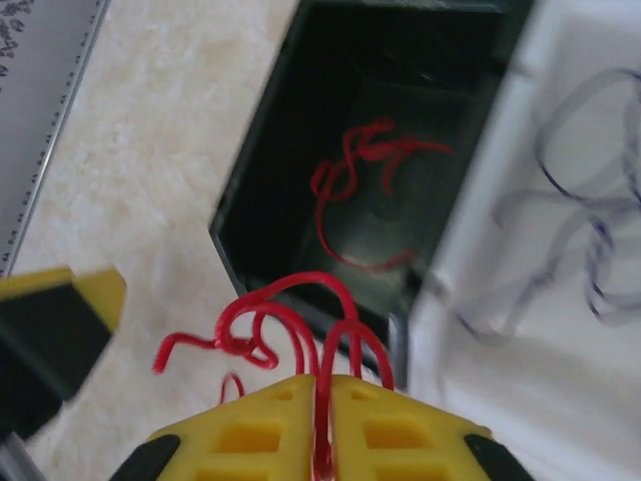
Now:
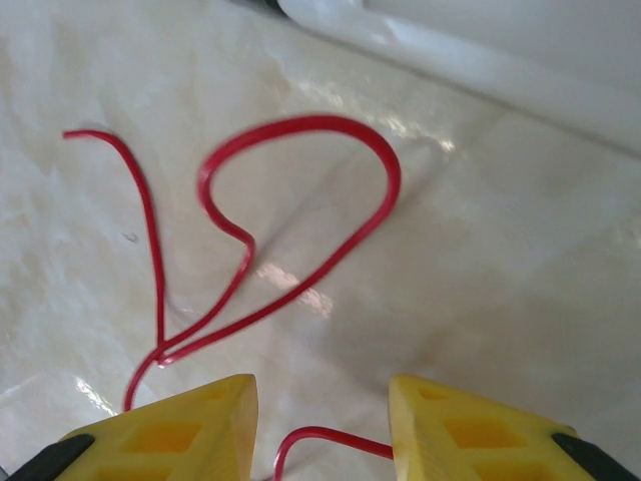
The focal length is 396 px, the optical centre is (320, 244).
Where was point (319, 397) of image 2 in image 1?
out of view
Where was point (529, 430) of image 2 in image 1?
on the gripper
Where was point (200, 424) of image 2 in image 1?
on the gripper
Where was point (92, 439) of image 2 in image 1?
on the gripper
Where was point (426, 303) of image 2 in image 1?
out of view
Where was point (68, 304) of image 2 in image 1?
out of view
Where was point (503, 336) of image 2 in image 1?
out of view
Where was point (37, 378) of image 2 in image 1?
out of view
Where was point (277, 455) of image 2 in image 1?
out of view
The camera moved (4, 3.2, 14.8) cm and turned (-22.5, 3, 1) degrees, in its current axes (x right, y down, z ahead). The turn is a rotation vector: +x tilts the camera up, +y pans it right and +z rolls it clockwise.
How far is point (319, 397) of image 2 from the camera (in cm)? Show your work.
Match in image 1: out of view, so can't triangulate
Depth by eye: about 11.2 cm
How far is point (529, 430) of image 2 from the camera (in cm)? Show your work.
Match in image 1: it moves with the camera, so can't triangulate
Depth by eye: about 6.5 cm
